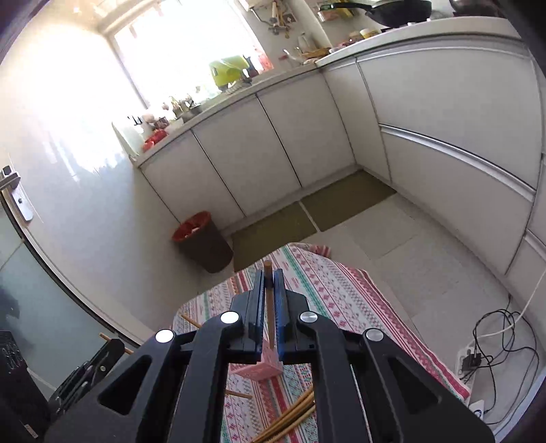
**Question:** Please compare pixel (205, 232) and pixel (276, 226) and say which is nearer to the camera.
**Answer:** pixel (205, 232)

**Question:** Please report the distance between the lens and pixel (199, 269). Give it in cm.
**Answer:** about 126.6 centimeters

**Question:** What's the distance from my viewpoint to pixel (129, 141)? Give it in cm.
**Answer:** about 100.3 centimeters

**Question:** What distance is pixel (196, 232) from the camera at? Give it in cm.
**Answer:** about 104.4 centimeters

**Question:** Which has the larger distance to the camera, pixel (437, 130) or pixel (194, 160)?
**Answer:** pixel (194, 160)

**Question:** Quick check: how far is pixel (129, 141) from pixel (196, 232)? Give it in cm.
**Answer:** about 73.5 centimeters

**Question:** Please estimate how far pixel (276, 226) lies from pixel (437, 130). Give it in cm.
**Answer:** about 101.0 centimeters

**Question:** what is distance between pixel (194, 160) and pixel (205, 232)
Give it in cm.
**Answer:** about 42.1 centimeters

